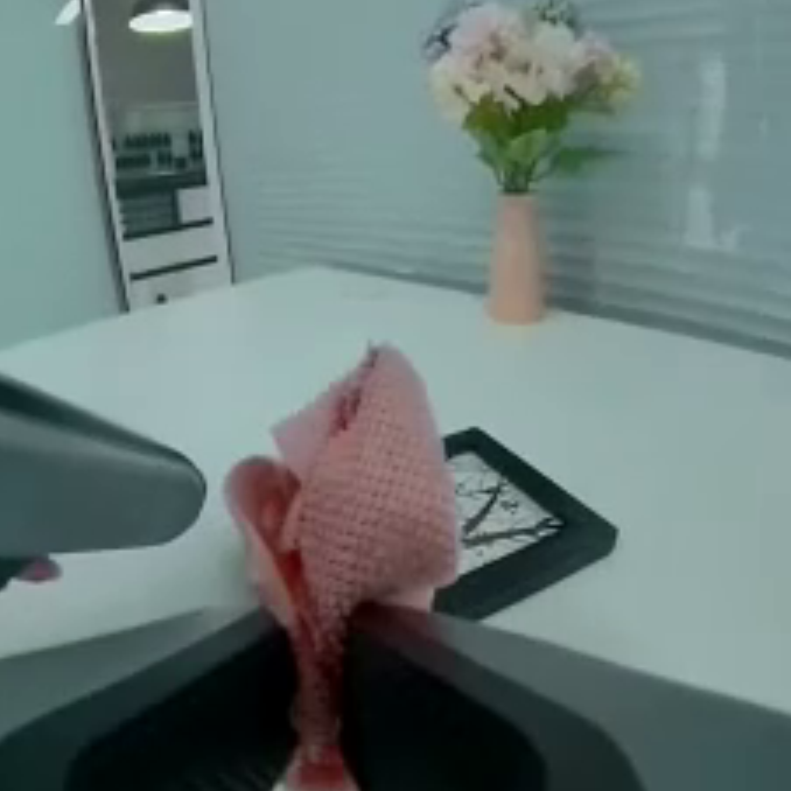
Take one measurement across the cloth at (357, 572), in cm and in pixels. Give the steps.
Actual size ≈ 4.1 cm
Edges: (261, 593), (456, 551)
Size in pixels = √((456 - 261)² + (593 - 551)²) = 199 px
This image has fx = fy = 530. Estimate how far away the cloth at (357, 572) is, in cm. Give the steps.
Distance = focal length × actual size / size in pixels = 530 × 4.1 / 199 = 10.9 cm
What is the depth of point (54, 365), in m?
0.51
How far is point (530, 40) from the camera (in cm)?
36.4
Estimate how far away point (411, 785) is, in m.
0.07
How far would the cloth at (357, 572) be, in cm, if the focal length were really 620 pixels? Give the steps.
Distance = focal length × actual size / size in pixels = 620 × 4.1 / 199 = 12.8 cm
